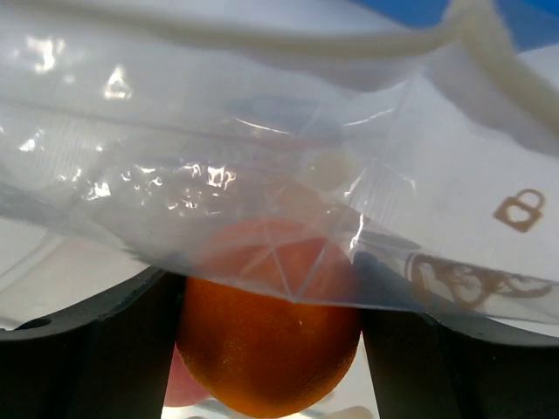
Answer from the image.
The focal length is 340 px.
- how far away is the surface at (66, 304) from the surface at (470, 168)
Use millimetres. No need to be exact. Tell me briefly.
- 322 mm or so.
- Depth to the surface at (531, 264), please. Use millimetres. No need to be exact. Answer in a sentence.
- I'd say 261 mm.
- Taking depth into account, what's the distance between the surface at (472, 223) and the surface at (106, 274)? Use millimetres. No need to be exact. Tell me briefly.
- roughly 277 mm
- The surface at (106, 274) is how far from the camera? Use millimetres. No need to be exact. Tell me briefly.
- Depth: 256 mm.
